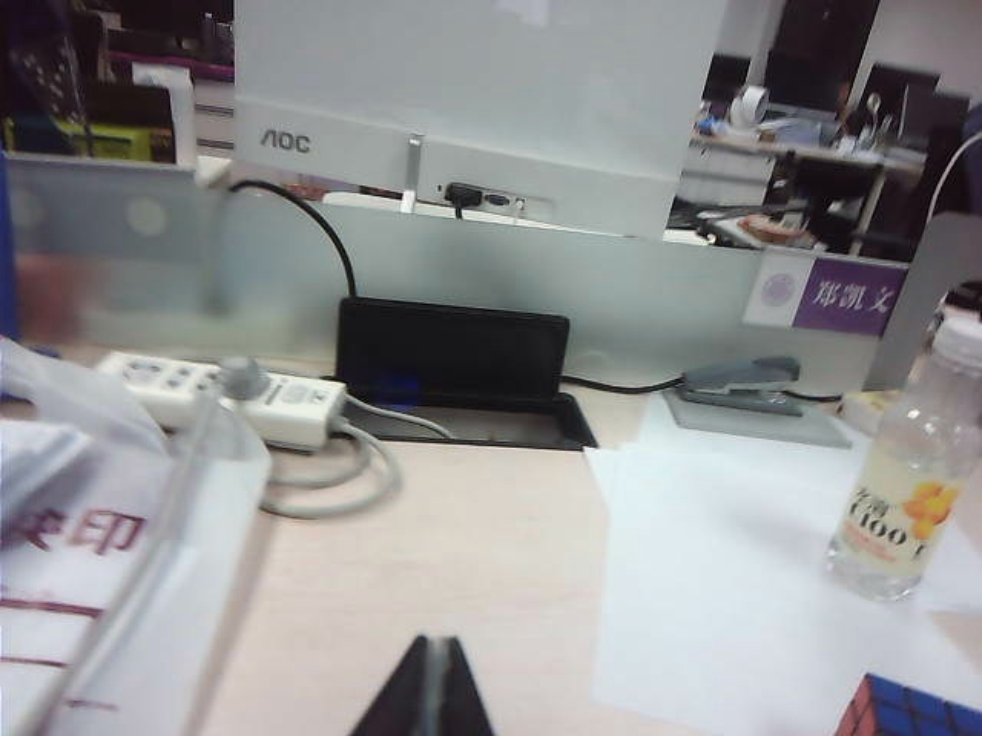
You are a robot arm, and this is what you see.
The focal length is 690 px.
Input: Sideways distance, fingertips to the plastic bag at column 92, row 568? Measure in centimeters.
Output: 21.5 centimeters left
Input: How far should I advance the hand so its fingertips are level with the plastic bag at column 92, row 568? Measure in centimeters.
Output: roughly 21.2 centimeters
